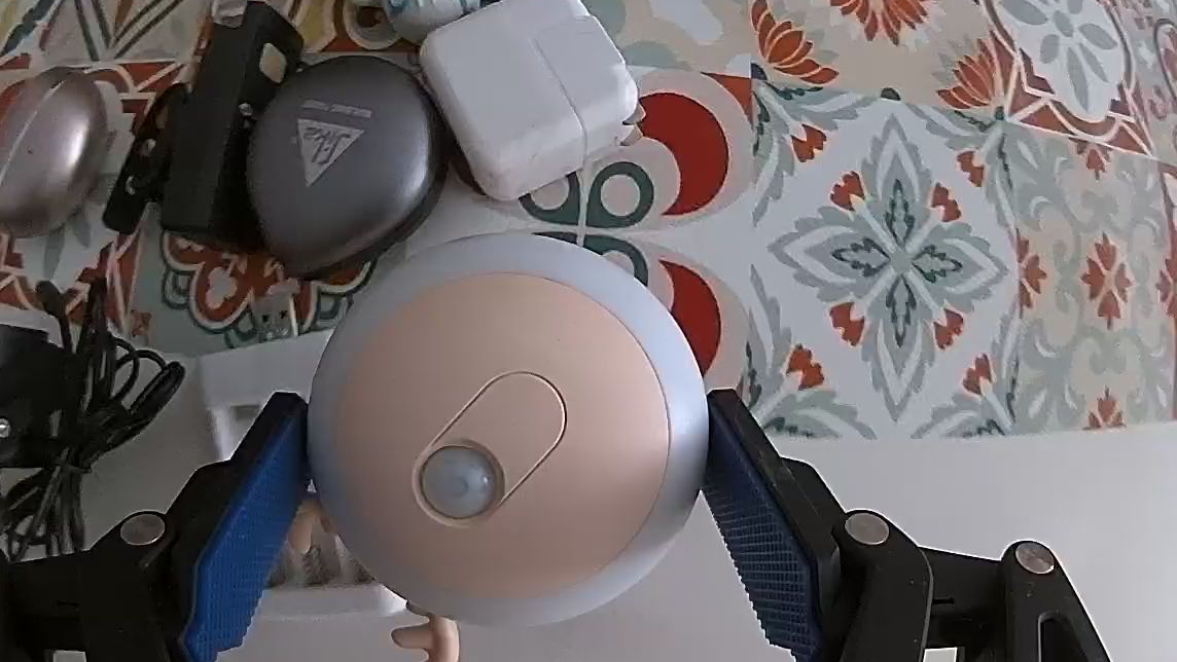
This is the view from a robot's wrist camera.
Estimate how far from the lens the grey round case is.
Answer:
5.9 inches or so.
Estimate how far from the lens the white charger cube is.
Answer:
5.8 inches or so.
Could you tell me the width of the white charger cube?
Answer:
1.7 inches
